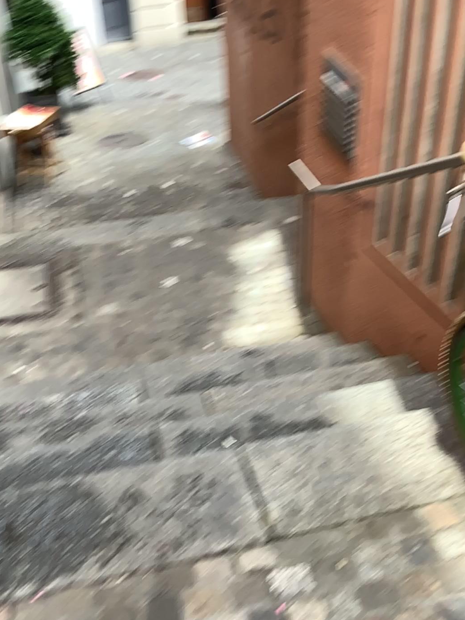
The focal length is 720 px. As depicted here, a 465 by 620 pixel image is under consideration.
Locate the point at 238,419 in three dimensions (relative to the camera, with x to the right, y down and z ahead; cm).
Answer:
(2, 40, 257)

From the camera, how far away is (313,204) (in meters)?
3.58

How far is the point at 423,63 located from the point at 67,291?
2833 mm

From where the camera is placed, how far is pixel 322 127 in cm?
337

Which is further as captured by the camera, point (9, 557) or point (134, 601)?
point (9, 557)

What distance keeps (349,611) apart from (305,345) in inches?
82.7

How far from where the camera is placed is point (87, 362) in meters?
3.88

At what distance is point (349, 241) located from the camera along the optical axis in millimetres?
3504

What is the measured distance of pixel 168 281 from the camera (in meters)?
4.70

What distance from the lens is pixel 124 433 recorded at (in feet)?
8.42

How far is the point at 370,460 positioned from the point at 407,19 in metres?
1.59

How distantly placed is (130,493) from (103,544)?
0.19 m

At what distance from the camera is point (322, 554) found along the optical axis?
183 centimetres

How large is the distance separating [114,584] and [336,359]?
5.86 ft

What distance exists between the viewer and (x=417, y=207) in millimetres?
2822

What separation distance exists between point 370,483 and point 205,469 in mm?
487

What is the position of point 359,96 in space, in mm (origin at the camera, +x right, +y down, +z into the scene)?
(534, -892, 3049)

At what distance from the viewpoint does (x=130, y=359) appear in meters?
3.89

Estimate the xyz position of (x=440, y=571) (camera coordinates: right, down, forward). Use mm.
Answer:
(517, 649, 1754)
